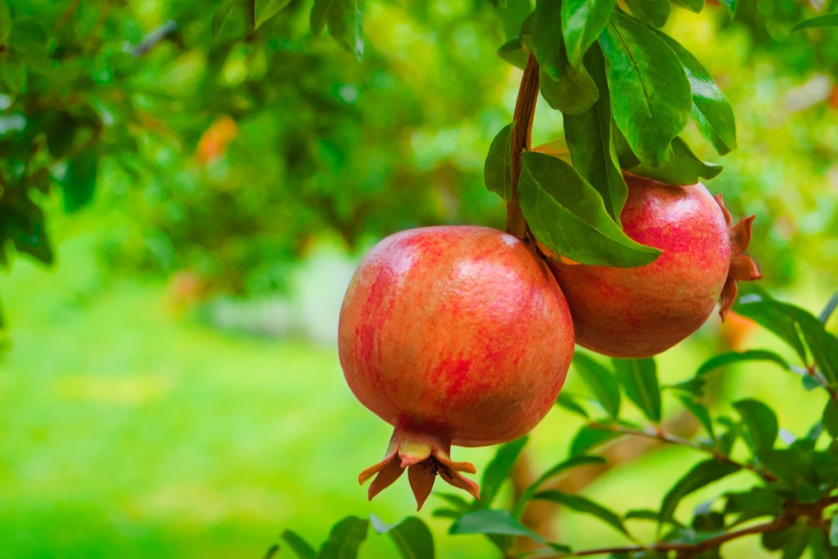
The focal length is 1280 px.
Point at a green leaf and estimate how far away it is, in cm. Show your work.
Location: (597, 142)
Edge pixels: (589, 49), (614, 220)
Apparent span = sqrt((614 - 589)^2 + (220 - 49)^2) = 173 px
Actual span ≈ 6.8 cm
Depth = focal length * actual span / apparent span = 1280 * 6.8 / 173 = 50.3 cm
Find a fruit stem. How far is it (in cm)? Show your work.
Location: (521, 144)
Edge pixels: (515, 235), (531, 54)
Apparent span = sqrt((531 - 515)^2 + (235 - 54)^2) = 182 px
Actual span ≈ 7.2 cm
Depth = focal length * actual span / apparent span = 1280 * 7.2 / 182 = 50.6 cm
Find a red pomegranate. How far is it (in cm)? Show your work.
Location: (452, 347)
Edge pixels: (416, 502), (482, 229)
Apparent span = sqrt((482 - 416)^2 + (502 - 229)^2) = 281 px
Actual span ≈ 10.6 cm
Depth = focal length * actual span / apparent span = 1280 * 10.6 / 281 = 48.3 cm
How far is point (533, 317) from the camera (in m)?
0.481
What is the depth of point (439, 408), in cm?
48.0
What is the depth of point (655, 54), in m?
0.489
